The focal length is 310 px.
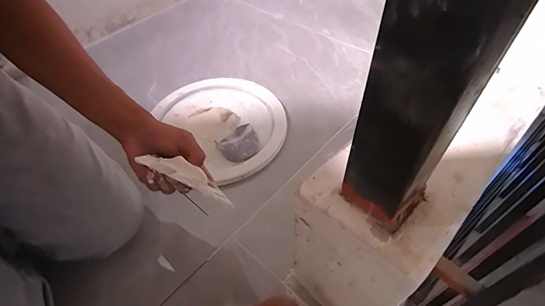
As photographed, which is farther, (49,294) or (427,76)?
(49,294)

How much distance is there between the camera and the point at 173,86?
2.508 feet

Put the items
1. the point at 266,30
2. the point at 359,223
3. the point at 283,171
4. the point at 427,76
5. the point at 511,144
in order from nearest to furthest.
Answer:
the point at 427,76
the point at 359,223
the point at 511,144
the point at 283,171
the point at 266,30

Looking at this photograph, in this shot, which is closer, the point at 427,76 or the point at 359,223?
the point at 427,76

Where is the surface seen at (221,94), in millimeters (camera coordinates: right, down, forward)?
(-120, -138, 737)

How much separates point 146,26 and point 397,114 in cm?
100.9

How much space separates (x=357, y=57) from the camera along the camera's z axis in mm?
840

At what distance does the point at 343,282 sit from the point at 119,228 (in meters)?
0.321

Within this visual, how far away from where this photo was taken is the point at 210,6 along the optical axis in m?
1.060

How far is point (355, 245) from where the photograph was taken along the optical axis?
0.266 metres

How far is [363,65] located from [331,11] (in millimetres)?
303

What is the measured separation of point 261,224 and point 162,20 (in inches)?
32.18

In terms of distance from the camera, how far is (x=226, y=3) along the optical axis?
105.6 cm

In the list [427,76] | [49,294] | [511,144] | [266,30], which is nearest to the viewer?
[427,76]

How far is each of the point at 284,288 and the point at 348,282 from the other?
15.9cm

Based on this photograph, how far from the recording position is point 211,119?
2.242 ft

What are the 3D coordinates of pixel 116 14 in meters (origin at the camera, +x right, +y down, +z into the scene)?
(-0.457, -0.405, 0.909)

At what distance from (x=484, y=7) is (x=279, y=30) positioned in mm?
871

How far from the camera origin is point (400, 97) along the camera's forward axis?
0.177 m

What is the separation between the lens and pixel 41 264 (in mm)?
453

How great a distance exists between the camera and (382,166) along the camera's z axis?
22.0cm

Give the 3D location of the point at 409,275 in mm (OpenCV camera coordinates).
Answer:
(104, 94, 239)
